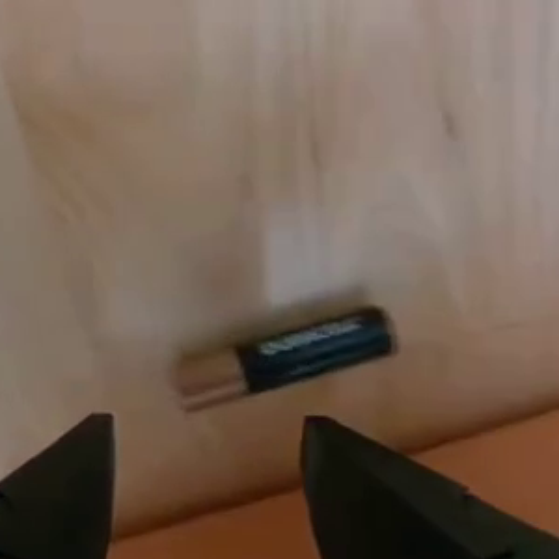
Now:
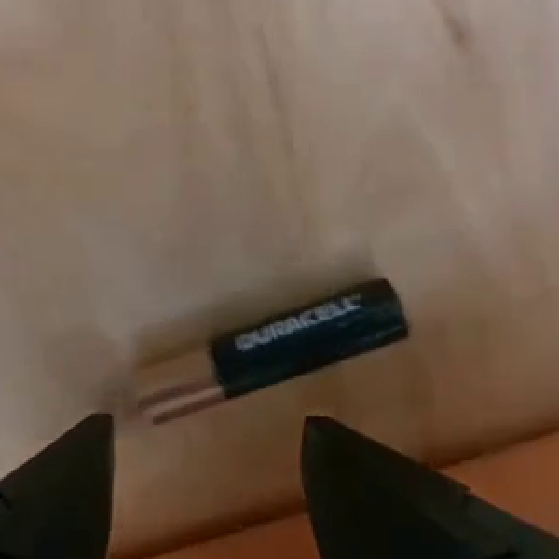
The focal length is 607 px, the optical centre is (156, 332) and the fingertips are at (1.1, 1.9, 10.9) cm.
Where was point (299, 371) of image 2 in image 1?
[308, 375]
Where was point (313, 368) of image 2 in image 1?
[320, 372]
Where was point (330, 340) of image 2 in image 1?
[336, 350]
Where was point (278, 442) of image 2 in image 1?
[283, 433]
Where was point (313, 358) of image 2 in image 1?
[322, 365]
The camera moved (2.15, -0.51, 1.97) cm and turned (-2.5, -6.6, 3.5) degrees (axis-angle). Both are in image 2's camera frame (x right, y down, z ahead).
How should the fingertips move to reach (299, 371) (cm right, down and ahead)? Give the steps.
Match in image 1: (308, 375)
Lens distortion: small
With the camera's turn undone = (308, 375) rotated by (2.5, 6.6, -3.5) degrees = (386, 338)
Parallax in x = 386 − 299 = 87 px
Pixels from centre = 386 − 156 = 230 px
Depth = (focal length × move right − pixels from centre × move ahead) / parallax = (607 × 2.15 − 230 × 1.97) / 87 = (1305.05 − 453.1) / 87 = 851.95 / 87 = 9.8 cm
Right of the camera = (x − centre x) × depth / focal length = (299 − 156) × 9.8 / 607 = 2.3 cm
Down from the camera = (y − centre y) × depth / focal length = (371 − 332) × 9.8 / 607 = 0.6 cm
From the fingertips = (right, down, depth) − fingertips = (2.3, 0.6, 9.8) − (1.1, 1.9, 10.9) = (1.2, -1.3, -1.1) cm
Between the fingers? maybe
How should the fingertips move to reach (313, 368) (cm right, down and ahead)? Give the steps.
Match in image 1: (320, 372)
Lens distortion: small
With the camera's turn undone = (320, 372) rotated by (2.5, 6.6, -3.5) degrees = (399, 334)
Parallax in x = 399 − 313 = 86 px
Pixels from centre = 399 − 156 = 243 px
Depth = (focal length × move right − pixels from centre × move ahead) / parallax = (607 × 2.15 − 243 × 1.97) / 86 = (1305.05 − 478.71) / 86 = 826.34 / 86 = 9.6 cm
Right of the camera = (x − centre x) × depth / focal length = (313 − 156) × 9.6 / 607 = 2.5 cm
Down from the camera = (y − centre y) × depth / focal length = (368 − 332) × 9.6 / 607 = 0.6 cm
From the fingertips = (right, down, depth) − fingertips = (2.5, 0.6, 9.6) − (1.1, 1.9, 10.9) = (1.4, -1.3, -1.3) cm
Between the fingers? maybe
